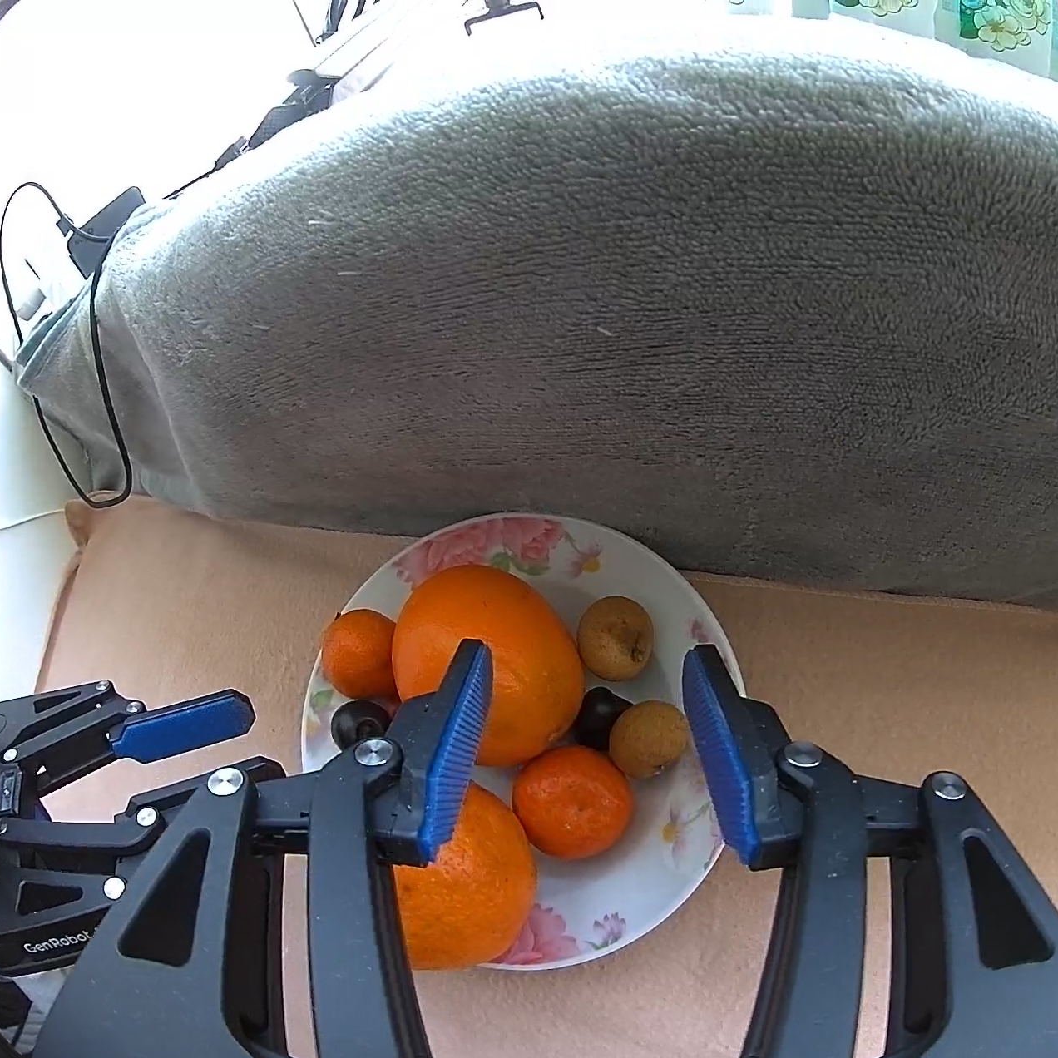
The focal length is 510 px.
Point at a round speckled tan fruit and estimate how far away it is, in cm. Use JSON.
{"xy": [614, 636], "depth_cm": 16.9}
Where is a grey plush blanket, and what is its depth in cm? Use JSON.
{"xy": [836, 302], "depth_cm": 7.3}
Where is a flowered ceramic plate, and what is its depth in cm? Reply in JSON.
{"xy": [595, 907], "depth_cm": 13.6}
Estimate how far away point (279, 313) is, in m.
0.102
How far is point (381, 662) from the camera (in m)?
0.175
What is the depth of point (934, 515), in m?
0.116
